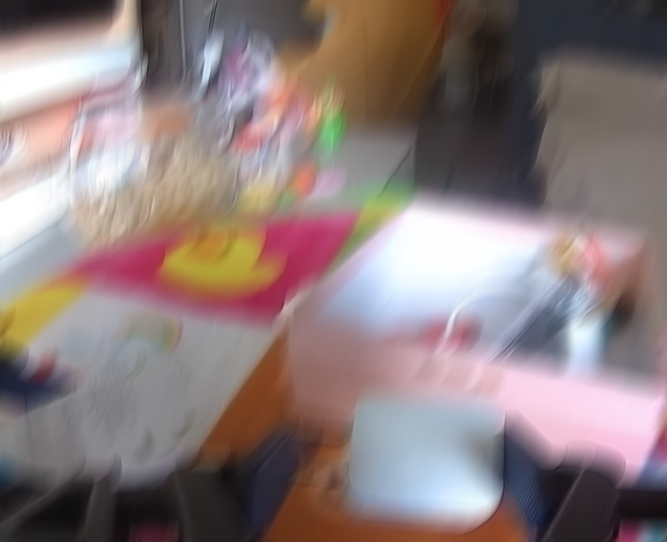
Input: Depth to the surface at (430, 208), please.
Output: 0.421 m
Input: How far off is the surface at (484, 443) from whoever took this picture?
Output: 0.120 m
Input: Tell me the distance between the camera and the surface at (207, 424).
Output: 0.302 m
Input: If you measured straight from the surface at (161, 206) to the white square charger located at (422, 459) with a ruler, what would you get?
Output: 0.680 m
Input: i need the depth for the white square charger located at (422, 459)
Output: 0.121 m
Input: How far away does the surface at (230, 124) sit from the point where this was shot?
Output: 1.137 m
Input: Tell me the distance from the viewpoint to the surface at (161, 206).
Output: 0.729 m
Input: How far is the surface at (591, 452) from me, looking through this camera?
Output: 0.225 m
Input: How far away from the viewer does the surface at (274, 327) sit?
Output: 0.395 m
